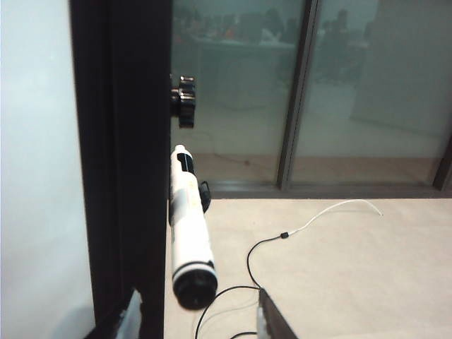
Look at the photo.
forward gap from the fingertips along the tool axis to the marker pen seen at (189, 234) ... 32 mm
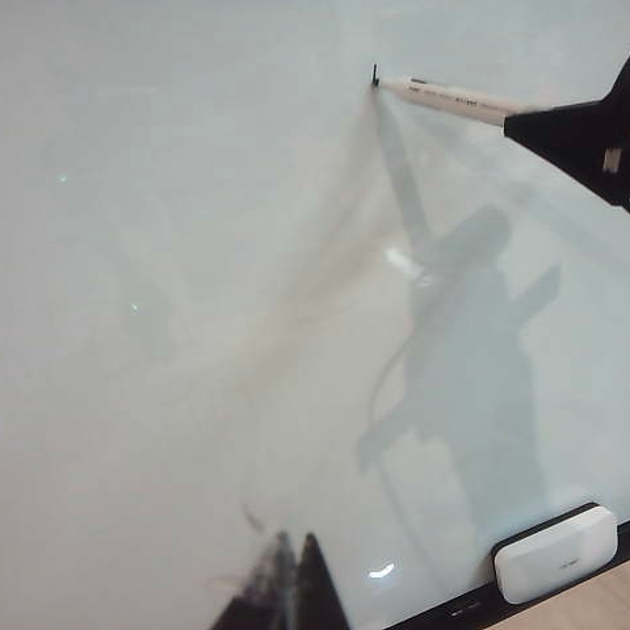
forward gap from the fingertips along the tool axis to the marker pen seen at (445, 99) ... 329 mm
